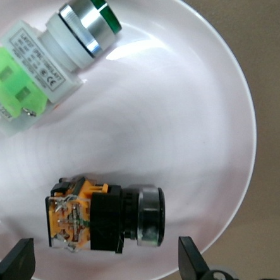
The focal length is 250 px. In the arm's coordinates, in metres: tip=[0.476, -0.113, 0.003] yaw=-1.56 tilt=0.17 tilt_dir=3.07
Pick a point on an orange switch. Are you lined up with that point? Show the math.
Orange switch: at (105, 215)
Spot straight below the gripper: (106, 233)
Offset right in the image ≈ 0.001 m
Offset up in the image ≈ 0.031 m
Image right, in the arm's axes = (cos(yaw), sin(yaw)) = (cos(-1.56), sin(-1.56)) = (0.011, -1.000)
Image up, in the arm's axes = (-sin(yaw), cos(yaw)) = (1.000, 0.011)
Move = offset right · image right + offset up · image up = 0.001 · (0.011, -1.000) + 0.031 · (1.000, 0.011) = (0.031, -0.001) m
New position = tip + move = (0.476, -0.113) + (0.031, -0.001) = (0.507, -0.114) m
Length of the move = √(0.031² + (-0.001)²) = 0.031 m
Lined up (within 0.02 m)? 0.031 ≥ 0.02, so no
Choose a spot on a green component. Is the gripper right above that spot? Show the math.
Green component: at (41, 60)
Spot straight below the gripper: (106, 233)
Offset right in the image ≈ -0.026 m
Offset up in the image ≈ 0.113 m
Image right, in the arm's axes = (cos(yaw), sin(yaw)) = (cos(-1.56), sin(-1.56)) = (0.011, -1.000)
Image up, in the arm's axes = (-sin(yaw), cos(yaw)) = (1.000, 0.011)
Move = offset right · image right + offset up · image up = -0.026 · (0.011, -1.000) + 0.113 · (1.000, 0.011) = (0.113, 0.027) m
New position = tip + move = (0.476, -0.113) + (0.113, 0.027) = (0.589, -0.086) m
Length of the move = √(0.113² + 0.027²) = 0.116 m
Lined up (within 0.02 m)? 0.116 ≥ 0.02, so no
